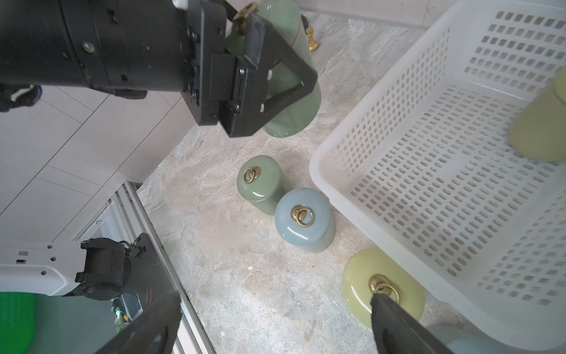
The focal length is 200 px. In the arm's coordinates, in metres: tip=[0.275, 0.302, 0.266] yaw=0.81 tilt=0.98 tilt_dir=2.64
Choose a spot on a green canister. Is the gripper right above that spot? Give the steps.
Green canister: at (294, 114)
Going straight down, the gripper lands at: (335, 296)
Gap right in the picture: about 0.004 m
Gap up in the picture: about 0.147 m
Picture right, in the arm's axes = (cos(yaw), sin(yaw)) = (cos(0.81), sin(0.81)) = (0.689, 0.724)
Picture up, in the arm's axes = (-sin(yaw), cos(yaw)) = (-0.724, 0.689)
Move = gap right * picture right + gap up * picture up = 0.004 * (0.689, 0.724) + 0.147 * (-0.724, 0.689) = (-0.104, 0.104) m
Goal = tip + move = (0.275, 0.302) + (-0.104, 0.104) = (0.171, 0.406) m
Length of the move = sqrt((-0.104)^2 + 0.104^2) = 0.147 m
Lined up (within 0.02 m)? 0.147 >= 0.02, so no
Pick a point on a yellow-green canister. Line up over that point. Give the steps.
Yellow-green canister: at (362, 285)
Going straight down, the gripper lands at: (335, 296)
Gap right in the picture: about 0.041 m
Gap up in the picture: about 0.010 m
Picture right, in the arm's axes = (cos(yaw), sin(yaw)) = (cos(0.81), sin(0.81)) = (0.689, 0.724)
Picture up, in the arm's axes = (-sin(yaw), cos(yaw)) = (-0.724, 0.689)
Move = gap right * picture right + gap up * picture up = 0.041 * (0.689, 0.724) + 0.010 * (-0.724, 0.689) = (0.021, 0.037) m
Goal = tip + move = (0.275, 0.302) + (0.021, 0.037) = (0.296, 0.339) m
Length of the move = sqrt(0.021^2 + 0.037^2) = 0.043 m
Lined up before the move (within 0.02 m)? 0.043 >= 0.02, so no
